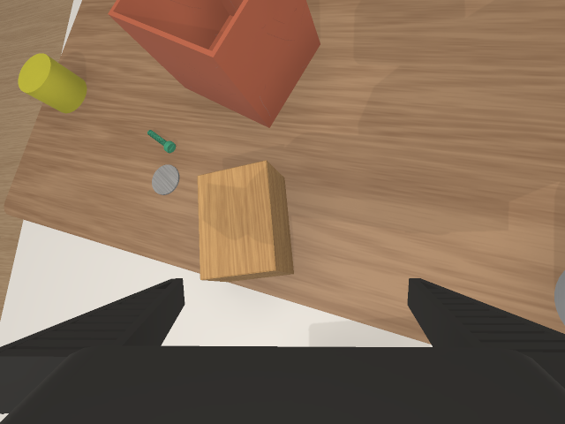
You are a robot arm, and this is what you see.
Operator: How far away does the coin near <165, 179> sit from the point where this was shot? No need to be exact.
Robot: 28 centimeters
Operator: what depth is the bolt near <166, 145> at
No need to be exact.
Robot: 28 centimeters
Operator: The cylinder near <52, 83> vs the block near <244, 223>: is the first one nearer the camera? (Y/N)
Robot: N
